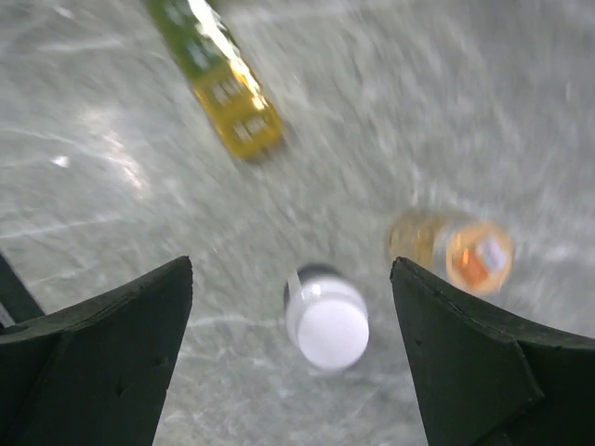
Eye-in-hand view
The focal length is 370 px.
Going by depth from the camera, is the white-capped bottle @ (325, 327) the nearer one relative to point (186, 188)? yes
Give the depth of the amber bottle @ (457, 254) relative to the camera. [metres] 0.190m
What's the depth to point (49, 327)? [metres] 0.078m
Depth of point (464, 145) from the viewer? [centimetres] 28.5cm
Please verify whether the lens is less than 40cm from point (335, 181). yes
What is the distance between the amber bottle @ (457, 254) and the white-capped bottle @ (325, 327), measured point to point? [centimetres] 7.9cm
